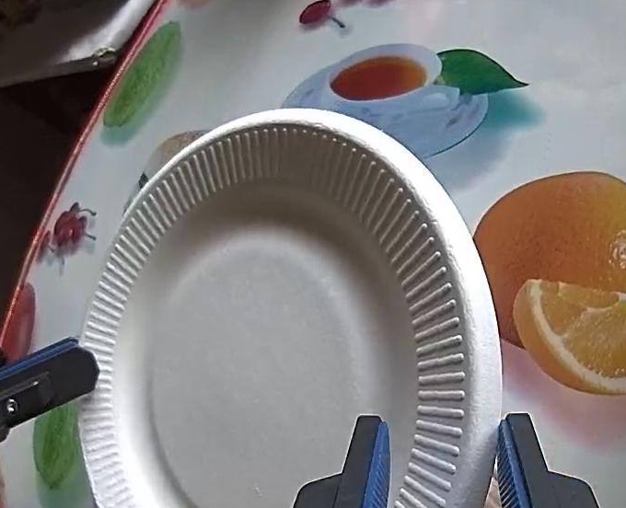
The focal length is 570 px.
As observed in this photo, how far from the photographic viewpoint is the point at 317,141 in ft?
0.539

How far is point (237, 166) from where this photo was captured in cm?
18.6

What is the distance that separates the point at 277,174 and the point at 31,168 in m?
1.110

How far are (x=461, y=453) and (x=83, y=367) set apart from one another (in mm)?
148

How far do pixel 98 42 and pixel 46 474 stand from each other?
15.83 inches

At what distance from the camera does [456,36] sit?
0.759ft

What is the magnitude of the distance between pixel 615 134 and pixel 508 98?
46 millimetres

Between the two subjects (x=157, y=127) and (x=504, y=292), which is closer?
(x=504, y=292)

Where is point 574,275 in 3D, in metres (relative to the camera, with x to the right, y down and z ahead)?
(0.081, 0.006, 0.163)

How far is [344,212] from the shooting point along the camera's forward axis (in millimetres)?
159

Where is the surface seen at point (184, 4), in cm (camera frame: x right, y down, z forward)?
(-10.7, -19.2, 40.5)

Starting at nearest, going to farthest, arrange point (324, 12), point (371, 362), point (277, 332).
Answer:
1. point (371, 362)
2. point (277, 332)
3. point (324, 12)

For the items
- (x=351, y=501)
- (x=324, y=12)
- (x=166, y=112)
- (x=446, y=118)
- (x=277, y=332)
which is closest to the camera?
(x=351, y=501)

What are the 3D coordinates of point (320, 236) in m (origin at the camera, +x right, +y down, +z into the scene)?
(0.002, -0.005, 0.166)

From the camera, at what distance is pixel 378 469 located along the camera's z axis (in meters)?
0.099

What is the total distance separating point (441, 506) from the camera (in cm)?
11.5

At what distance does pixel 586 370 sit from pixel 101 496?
6.95 inches

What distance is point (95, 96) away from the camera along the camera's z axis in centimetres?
100.4

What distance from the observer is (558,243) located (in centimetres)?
17.0

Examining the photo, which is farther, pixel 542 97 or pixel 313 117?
pixel 542 97

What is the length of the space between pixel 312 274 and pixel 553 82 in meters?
0.118

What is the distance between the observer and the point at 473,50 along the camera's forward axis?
222mm

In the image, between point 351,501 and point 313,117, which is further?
point 313,117
